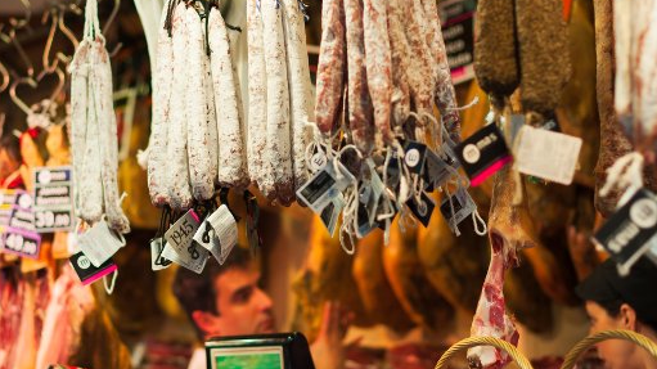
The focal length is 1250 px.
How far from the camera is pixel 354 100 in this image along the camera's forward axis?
3.08m

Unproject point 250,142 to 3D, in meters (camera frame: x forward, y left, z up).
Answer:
(3.40, 0.21, 0.12)

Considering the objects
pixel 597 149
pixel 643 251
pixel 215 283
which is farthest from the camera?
pixel 215 283

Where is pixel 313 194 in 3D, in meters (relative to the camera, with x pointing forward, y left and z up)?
(3.15, 0.04, -0.03)

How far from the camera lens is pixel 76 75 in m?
4.10

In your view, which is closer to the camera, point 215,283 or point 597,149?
point 597,149

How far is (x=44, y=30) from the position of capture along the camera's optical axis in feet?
23.0

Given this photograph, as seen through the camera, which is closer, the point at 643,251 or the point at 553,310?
the point at 643,251

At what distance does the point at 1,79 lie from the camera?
7.47 meters

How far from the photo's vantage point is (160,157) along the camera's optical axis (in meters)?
3.65

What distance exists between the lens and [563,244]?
5332 millimetres

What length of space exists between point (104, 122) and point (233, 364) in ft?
3.04

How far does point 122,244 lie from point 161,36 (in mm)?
688

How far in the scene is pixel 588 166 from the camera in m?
5.07

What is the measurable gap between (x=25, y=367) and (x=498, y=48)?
11.6 ft

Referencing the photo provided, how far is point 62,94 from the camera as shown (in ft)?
19.1

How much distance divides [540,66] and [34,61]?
5.12 meters

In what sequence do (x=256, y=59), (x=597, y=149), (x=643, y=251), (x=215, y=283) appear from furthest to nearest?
(x=215, y=283) → (x=597, y=149) → (x=256, y=59) → (x=643, y=251)

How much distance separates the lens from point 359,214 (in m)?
3.14

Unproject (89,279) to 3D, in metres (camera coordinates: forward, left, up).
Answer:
(4.02, 0.78, -0.31)

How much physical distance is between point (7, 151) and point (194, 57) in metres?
2.49

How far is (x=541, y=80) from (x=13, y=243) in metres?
3.26

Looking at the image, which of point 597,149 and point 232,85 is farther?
point 597,149
